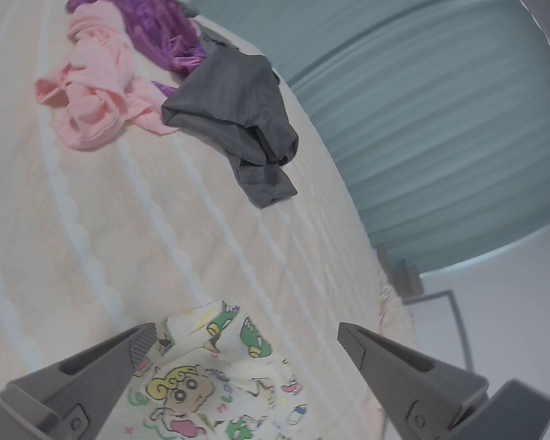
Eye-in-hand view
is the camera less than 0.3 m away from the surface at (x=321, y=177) No.
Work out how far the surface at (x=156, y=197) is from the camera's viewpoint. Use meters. It's roughly 0.178 m from the lens.
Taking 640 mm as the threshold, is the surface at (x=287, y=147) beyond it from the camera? No.
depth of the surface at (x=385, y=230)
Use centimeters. The surface at (x=385, y=230) sits about 146.4 cm away.
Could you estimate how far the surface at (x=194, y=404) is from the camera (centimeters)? That's 9.5 cm.
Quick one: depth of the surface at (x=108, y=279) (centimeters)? It's about 11.4 cm away.
